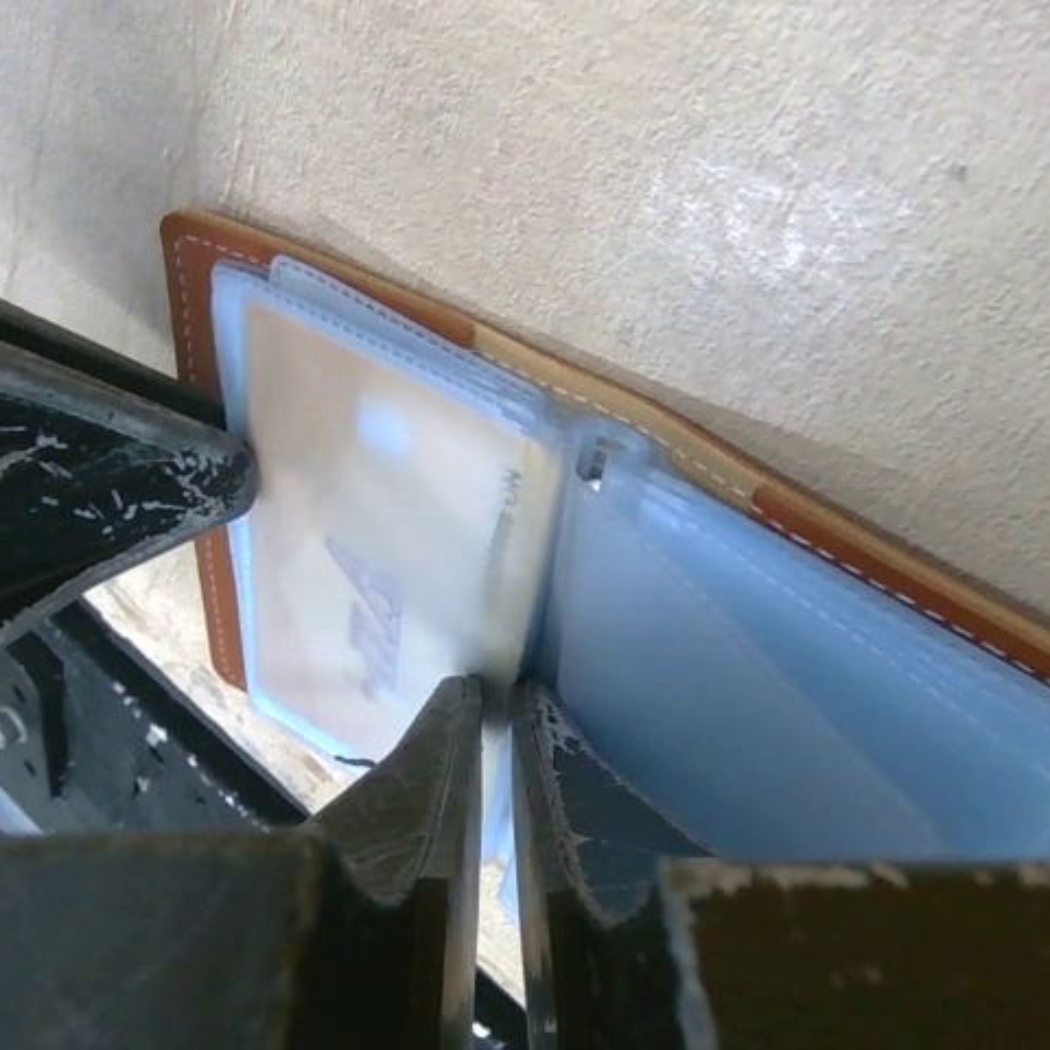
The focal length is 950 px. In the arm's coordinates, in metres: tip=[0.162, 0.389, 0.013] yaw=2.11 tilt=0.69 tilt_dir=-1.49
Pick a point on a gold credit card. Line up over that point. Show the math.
Gold credit card: at (410, 482)
Spot straight below the gripper: (527, 684)
Offset right in the picture ≈ -0.013 m
Offset up in the picture ≈ 0.037 m
Picture right, in the arm's axes = (cos(yaw), sin(yaw)) = (cos(2.11), sin(2.11)) = (-0.513, 0.858)
Picture up, in the arm's axes = (-sin(yaw), cos(yaw)) = (-0.858, -0.513)
Move = offset right * picture right + offset up * picture up = -0.013 * (-0.513, 0.858) + 0.037 * (-0.858, -0.513) = (-0.025, -0.030) m
Goal = tip + move = (0.162, 0.389) + (-0.025, -0.030) = (0.137, 0.359) m
Length of the move = sqrt((-0.025)^2 + (-0.030)^2) = 0.039 m
Lined up to begin with (within 0.02 m)? 0.039 >= 0.02, so no
